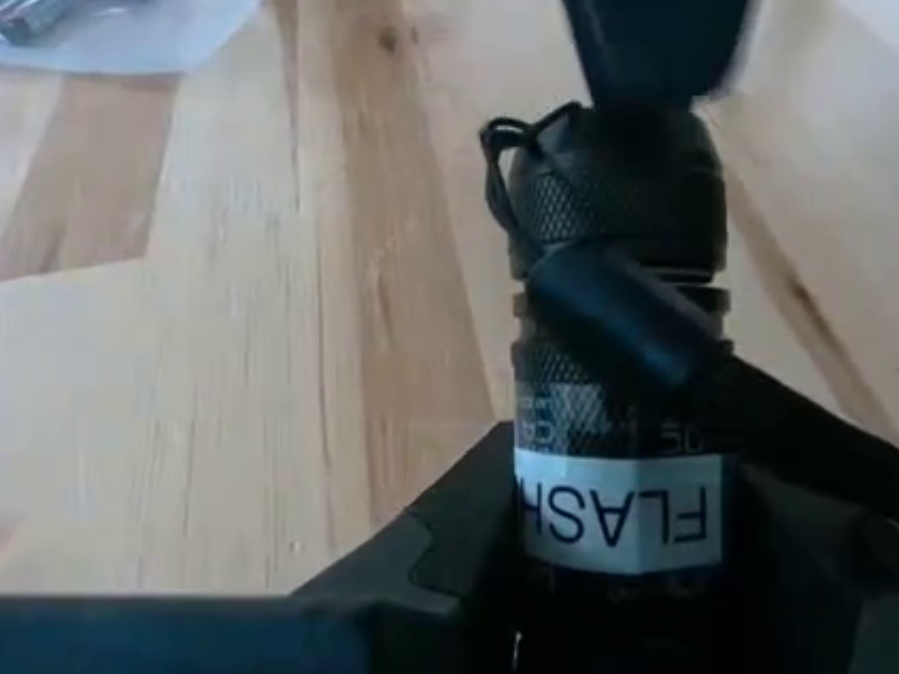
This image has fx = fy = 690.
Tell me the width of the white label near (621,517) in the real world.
Roughly 0.5 inches
